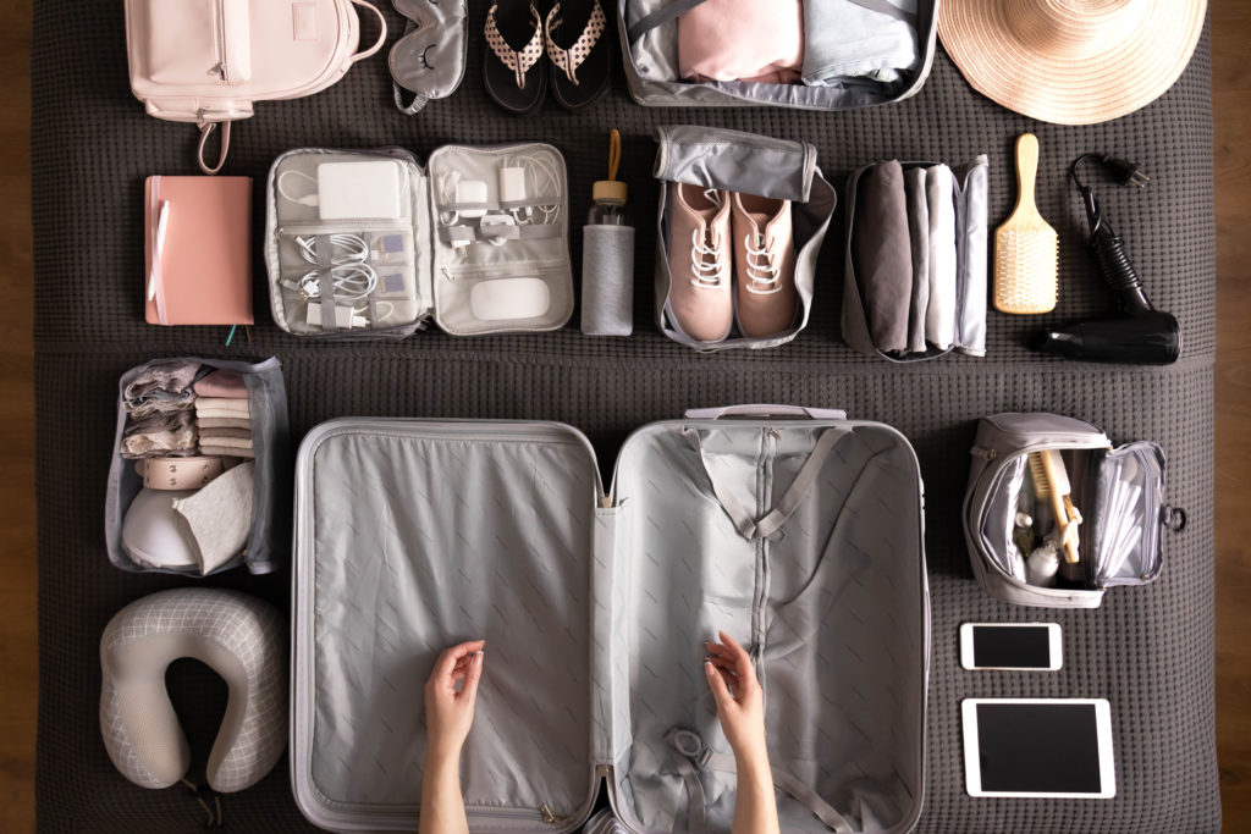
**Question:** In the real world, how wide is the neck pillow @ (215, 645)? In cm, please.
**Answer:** 24.7cm.

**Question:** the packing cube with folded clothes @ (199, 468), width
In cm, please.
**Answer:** 22.8cm.

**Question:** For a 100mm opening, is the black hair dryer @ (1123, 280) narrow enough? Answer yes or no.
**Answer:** No.

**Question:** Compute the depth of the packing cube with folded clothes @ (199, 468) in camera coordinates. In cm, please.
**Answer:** 120.3cm.

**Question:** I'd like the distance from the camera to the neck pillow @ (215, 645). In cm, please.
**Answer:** 117.4cm.

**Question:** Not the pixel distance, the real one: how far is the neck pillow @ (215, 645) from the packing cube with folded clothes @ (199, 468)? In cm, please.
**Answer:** 22.6cm.

